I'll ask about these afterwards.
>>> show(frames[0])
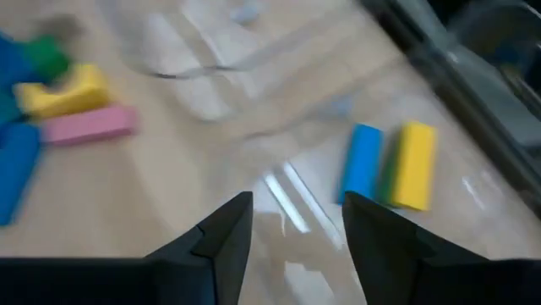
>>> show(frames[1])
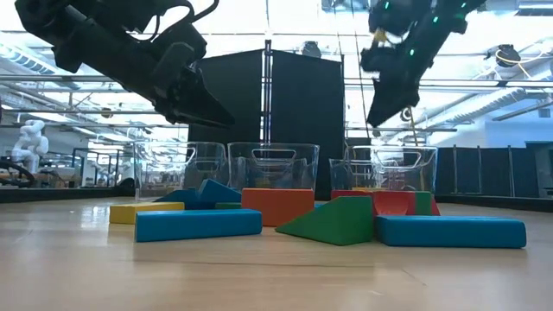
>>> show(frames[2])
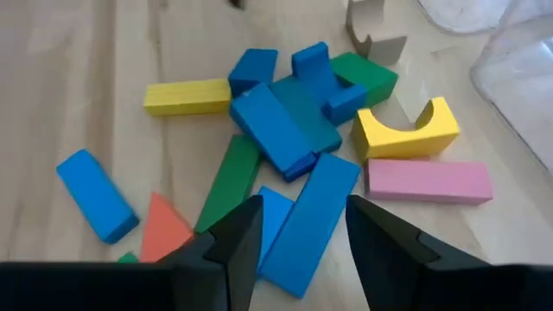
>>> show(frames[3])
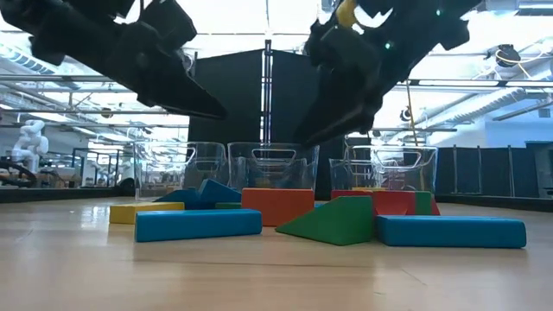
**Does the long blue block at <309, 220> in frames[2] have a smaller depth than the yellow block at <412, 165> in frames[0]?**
Yes

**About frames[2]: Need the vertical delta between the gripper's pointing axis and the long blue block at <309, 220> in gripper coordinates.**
Down 45mm

